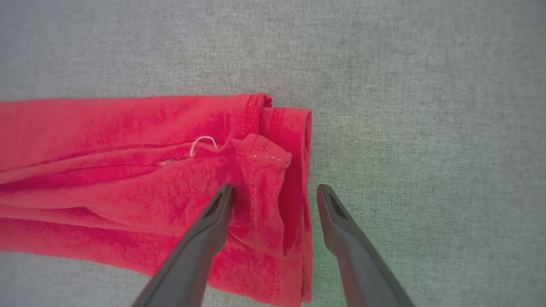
Q1. Give the depth of the garment @ [140, 170] relative to the camera. Answer in a sentence.
A1. The camera is 122 millimeters from the garment @ [140, 170].

Q2. Which one is farther, camera-wise: the surface at [245, 108] or the surface at [277, 102]? Answer in a sentence.
A2. The surface at [277, 102] is the more distant one.

Q3. Are the camera and the surface at [391, 59] separated by more than 70 millimeters? Write 1 for yes and 0 for no.
A3. 1

Q4. What's the camera depth reading for the surface at [108, 195]? Tell me briefly.
A4. Roughly 118 millimeters.

